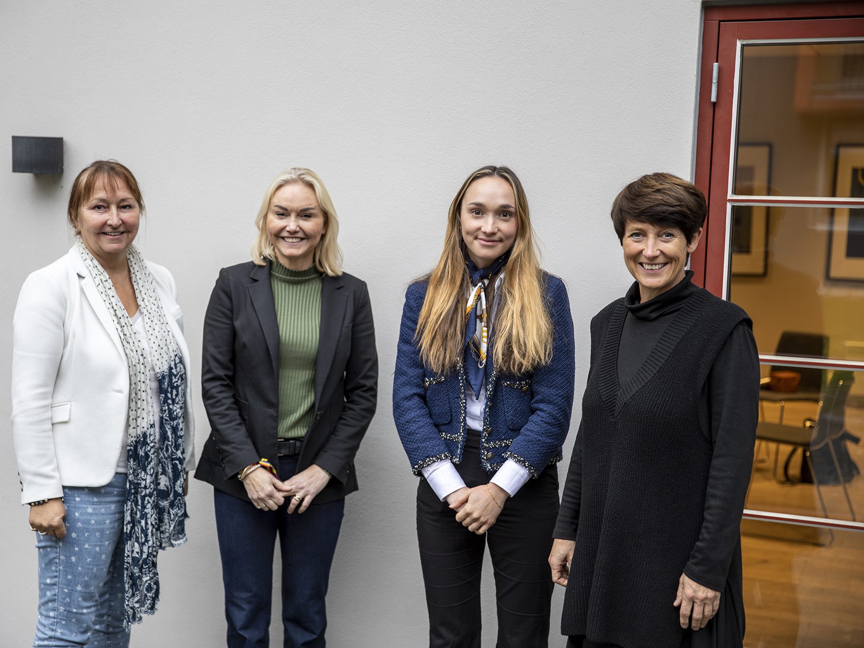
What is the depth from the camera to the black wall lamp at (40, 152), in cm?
298.2
